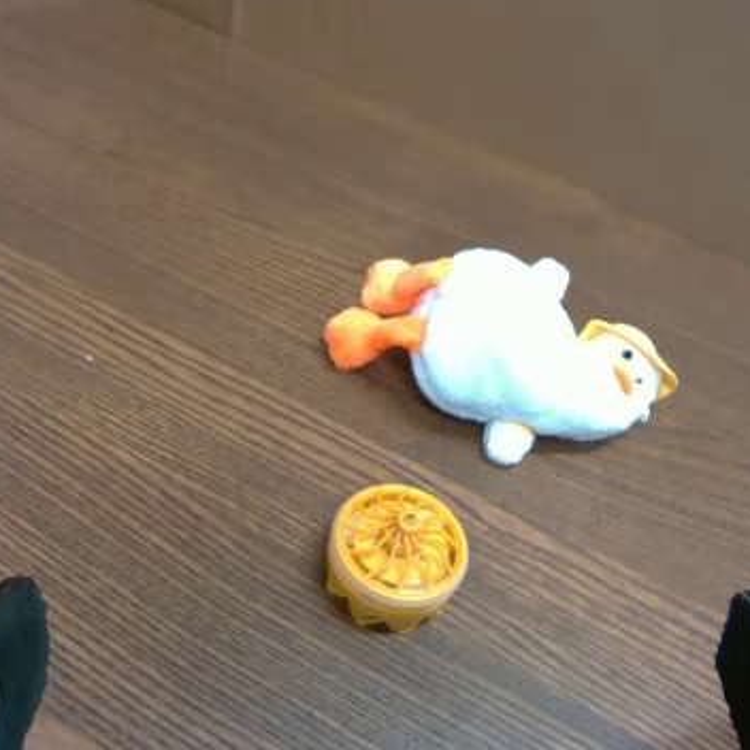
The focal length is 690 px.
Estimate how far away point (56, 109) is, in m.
0.47
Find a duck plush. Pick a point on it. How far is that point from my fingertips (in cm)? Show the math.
Where the fingertips would meet: pixel (381, 614), depth: about 9.5 cm
Duck plush: pixel (529, 378), depth: about 31.0 cm
Ahead = object depth - fingertip depth = 31.0 - 9.5 = 21.5 cm
Right of the fingertips: about 6.4 cm
Down from the fingertips: about -3.0 cm
Straight-line distance = sqrt(ahead^2 + right^2 + down^2) = sqrt(21.5^2 + 6.4^2 + (-3.0)^2) = 22.6 cm
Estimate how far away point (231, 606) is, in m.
0.24
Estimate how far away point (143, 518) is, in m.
0.26
